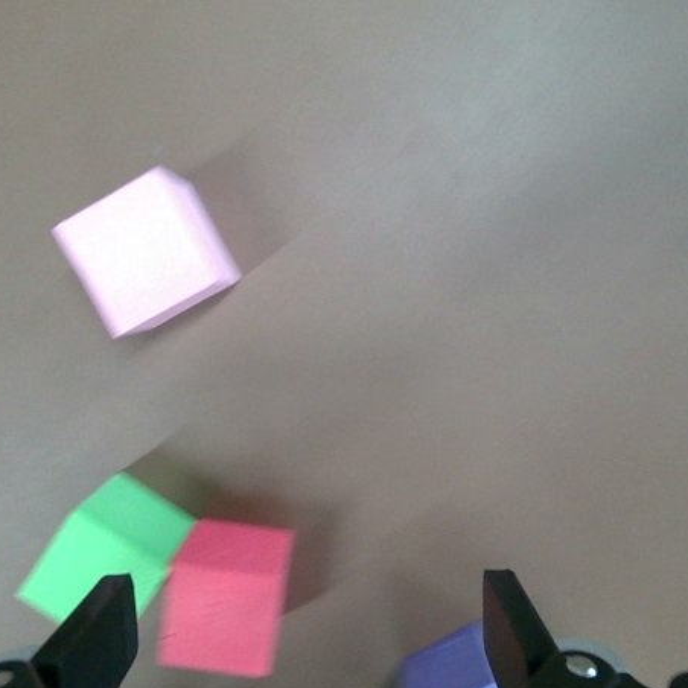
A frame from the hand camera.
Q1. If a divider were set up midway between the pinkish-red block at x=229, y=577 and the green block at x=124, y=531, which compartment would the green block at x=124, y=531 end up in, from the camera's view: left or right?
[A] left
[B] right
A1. A

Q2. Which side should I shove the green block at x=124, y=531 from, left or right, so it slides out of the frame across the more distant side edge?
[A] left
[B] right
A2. A

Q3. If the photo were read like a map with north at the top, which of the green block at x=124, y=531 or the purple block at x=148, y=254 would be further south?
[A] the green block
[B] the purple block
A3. A

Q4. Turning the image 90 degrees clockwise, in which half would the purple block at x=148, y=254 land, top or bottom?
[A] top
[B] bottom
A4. A

